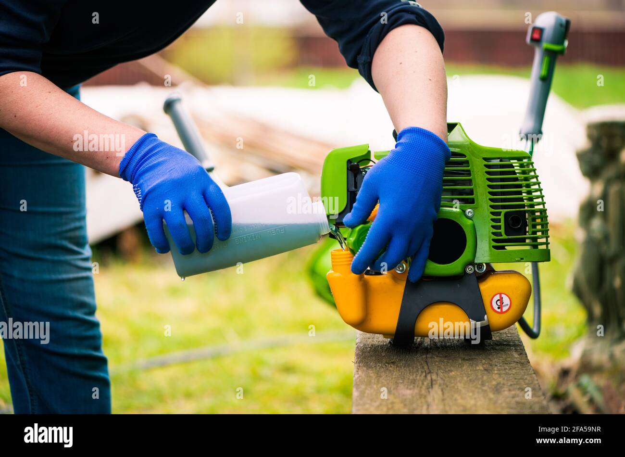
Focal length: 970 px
Operator: Planning a pinch grasp on the blue glove at (400, 203): how wide is it?
Robot: 8.9 cm
Operator: How long would a straight line from the weathered wood plank at (445, 375) to the trimmer engine housing at (458, 240) be?
Robot: 15.7 cm
Operator: How long is the green engine cover at (468, 206), as best you can tell?
Robot: 26.5 cm
Operator: The trimmer engine housing at (458, 240) — how wide is it in reality?
Robot: 26.2 cm
Operator: How much distance lies between the white plastic bottle at (258, 225) and the blue glove at (400, 203), point to point?
Robot: 17.3 cm
Operator: Looking at the picture, what's the actual width of the white plastic bottle at (258, 225)?
Robot: 9.0 cm
Operator: Estimate the distance between the camera and the green engine cover at (468, 206).
Robot: 112.3 cm
